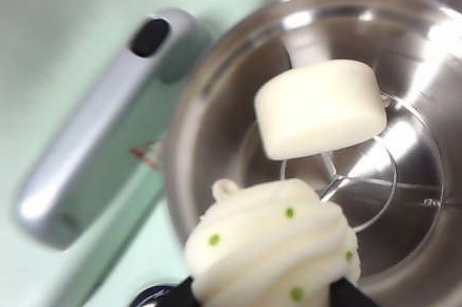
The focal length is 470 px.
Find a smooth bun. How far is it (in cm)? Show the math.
Pixel: (321, 108)
Edges: (256, 121), (382, 95)
Span in pixels = √((382 − 256)² + (121 − 95)²) = 129 px
True span ≈ 6.3 cm
Distance from the camera = focal length × true span ÷ span in pixels = 470 × 6.3 ÷ 129 = 23.0 cm
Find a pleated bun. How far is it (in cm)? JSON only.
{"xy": [271, 295], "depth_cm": 10.6}
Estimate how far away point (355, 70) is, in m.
0.225
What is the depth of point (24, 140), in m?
0.274
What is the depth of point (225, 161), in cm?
24.6
